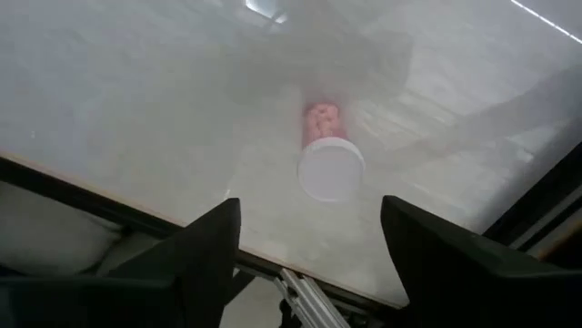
**What's the camera's distance to the small pinkish bottle at [325, 147]?**
11.7 centimetres

**How much should the hand move up or down, in its own frame, to line up with the small pinkish bottle at [325, 147]?**
2.0 centimetres up

